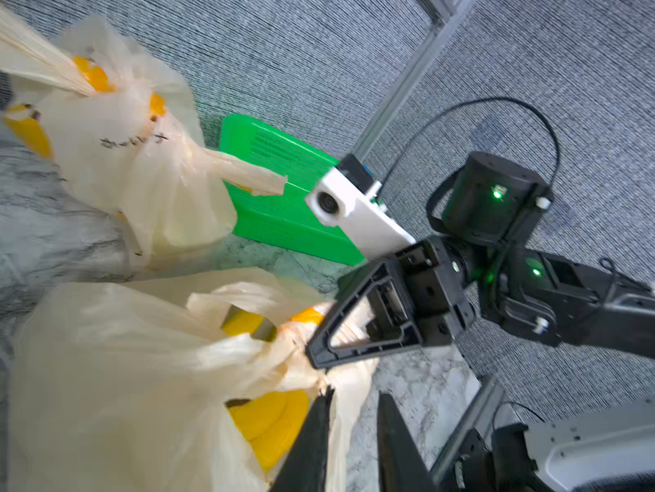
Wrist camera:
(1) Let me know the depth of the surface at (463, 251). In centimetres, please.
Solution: Estimated at 22.5 cm.
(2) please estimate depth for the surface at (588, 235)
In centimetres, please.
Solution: I'd estimate 52.4 cm.
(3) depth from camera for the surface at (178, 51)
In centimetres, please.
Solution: 49.7 cm.
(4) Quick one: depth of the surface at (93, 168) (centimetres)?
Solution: I'd estimate 26.8 cm.
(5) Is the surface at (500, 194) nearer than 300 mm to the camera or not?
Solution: yes
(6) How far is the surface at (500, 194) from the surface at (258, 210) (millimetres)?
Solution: approx 328 mm
